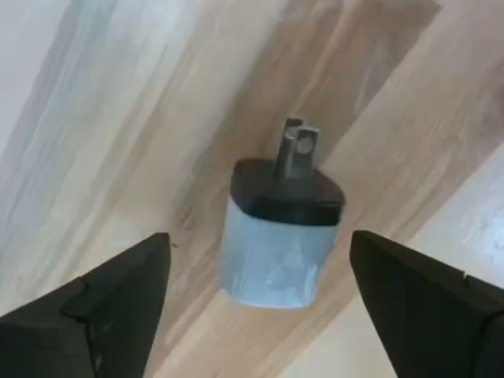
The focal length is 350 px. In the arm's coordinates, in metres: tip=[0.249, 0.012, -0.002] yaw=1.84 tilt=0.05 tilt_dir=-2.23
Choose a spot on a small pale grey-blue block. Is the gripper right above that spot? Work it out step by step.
Small pale grey-blue block: pixel (280, 242)
Going straight down, the gripper lands at: (266, 247)
Offset right in the image ≈ 0.003 m
Offset up in the image ≈ 0.007 m
Image right, in the arm's axes = (cos(yaw), sin(yaw)) = (cos(1.84), sin(1.84)) = (-0.266, 0.964)
Image up, in the arm's axes = (-sin(yaw), cos(yaw)) = (-0.964, -0.266)
Move = offset right × image right + offset up × image up = 0.003 × (-0.266, 0.964) + 0.007 × (-0.964, -0.266) = (-0.008, 0.001) m
New position = tip + move = (0.249, 0.012) + (-0.008, 0.001) = (0.241, 0.013) m
Length of the move = √((-0.008)² + 0.001²) = 0.008 m
Lined up (within 0.02 m)? 0.008 < 0.02, so yes
